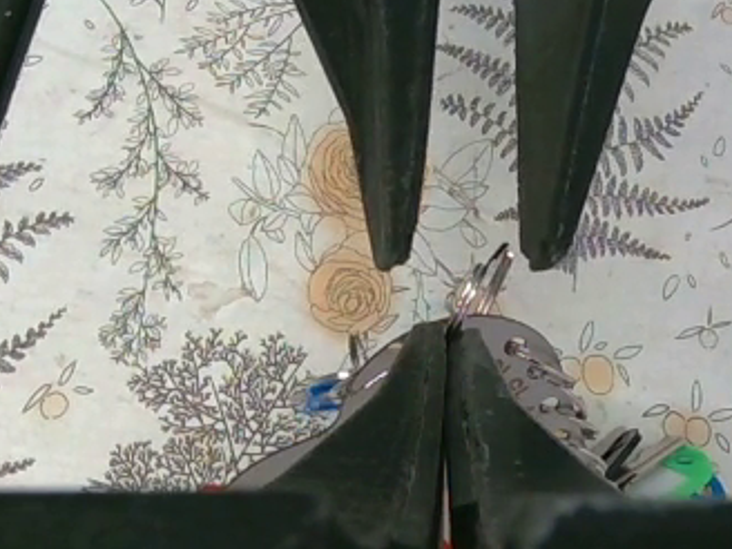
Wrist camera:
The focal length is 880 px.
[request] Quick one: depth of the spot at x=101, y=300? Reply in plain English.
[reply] Measured from the camera, the spot at x=101, y=300 is 26.4cm away.
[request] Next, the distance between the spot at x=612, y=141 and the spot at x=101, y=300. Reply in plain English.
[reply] The spot at x=612, y=141 and the spot at x=101, y=300 sit about 17.5cm from each other.
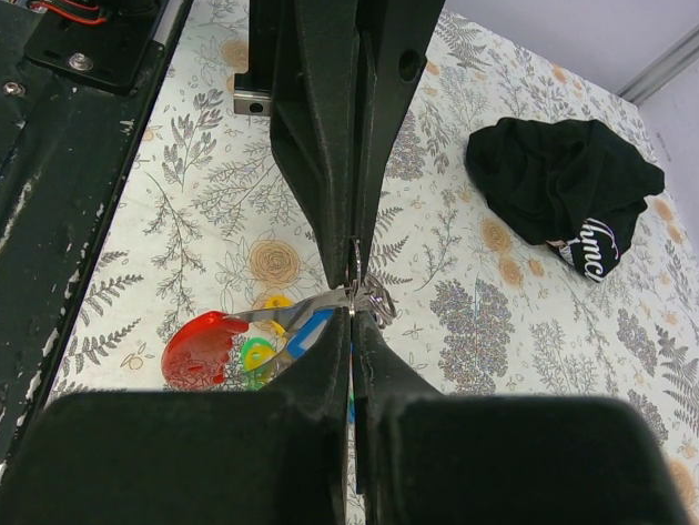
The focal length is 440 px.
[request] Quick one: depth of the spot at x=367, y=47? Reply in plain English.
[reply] Measured from the camera, the spot at x=367, y=47 is 14.5cm away.
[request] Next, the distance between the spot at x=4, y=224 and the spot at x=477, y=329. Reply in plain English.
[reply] The spot at x=4, y=224 and the spot at x=477, y=329 sit about 35.2cm from each other.
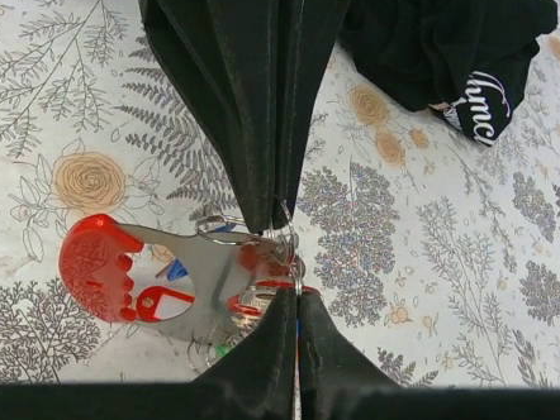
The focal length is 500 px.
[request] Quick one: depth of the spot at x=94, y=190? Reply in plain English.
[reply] Measured from the camera, the spot at x=94, y=190 is 29.3cm away.
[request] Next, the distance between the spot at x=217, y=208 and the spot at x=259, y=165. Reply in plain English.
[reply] The spot at x=217, y=208 and the spot at x=259, y=165 sit about 18.0cm from each other.
